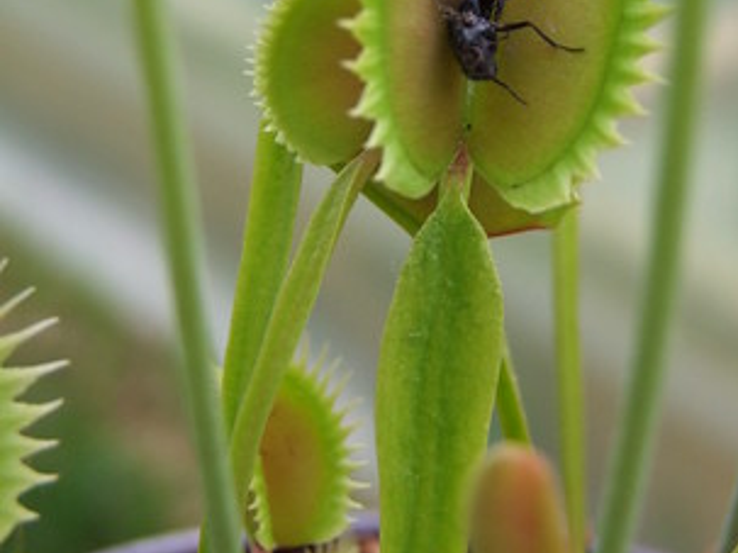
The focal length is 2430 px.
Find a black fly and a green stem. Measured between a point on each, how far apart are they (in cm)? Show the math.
Black fly: at (481, 20), depth ≈ 12.0 cm
Green stem: at (293, 315), depth ≈ 11.6 cm
Offset across the image ≈ 1.7 cm
Depth offset = 12.0 - 11.6 = 0.4 cm
Straight-line distance = √(offset across the image² + depth offset²) = √(1.7² + 0.4²) = 1.7 cm
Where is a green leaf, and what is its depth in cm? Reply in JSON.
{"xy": [571, 10], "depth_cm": 12.0}
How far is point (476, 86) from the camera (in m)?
0.123
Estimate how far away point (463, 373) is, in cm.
11.7
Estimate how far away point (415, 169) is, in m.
0.117
